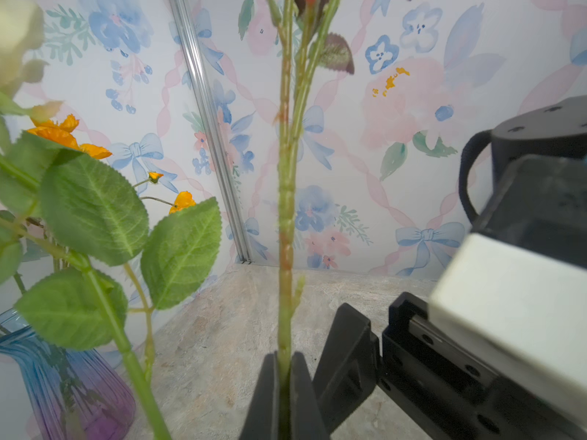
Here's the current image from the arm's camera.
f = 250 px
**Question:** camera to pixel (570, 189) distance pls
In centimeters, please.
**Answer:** That's 5.5 cm.

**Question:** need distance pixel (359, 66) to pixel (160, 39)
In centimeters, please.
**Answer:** Estimated: 51.1 cm.

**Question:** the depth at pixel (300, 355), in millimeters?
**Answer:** Pixel (300, 355) sits about 88 mm away.

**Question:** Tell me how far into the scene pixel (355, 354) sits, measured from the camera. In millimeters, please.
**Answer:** It's about 128 mm away.

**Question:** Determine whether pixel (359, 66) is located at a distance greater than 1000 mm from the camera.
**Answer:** no

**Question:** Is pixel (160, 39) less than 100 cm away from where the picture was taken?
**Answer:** yes

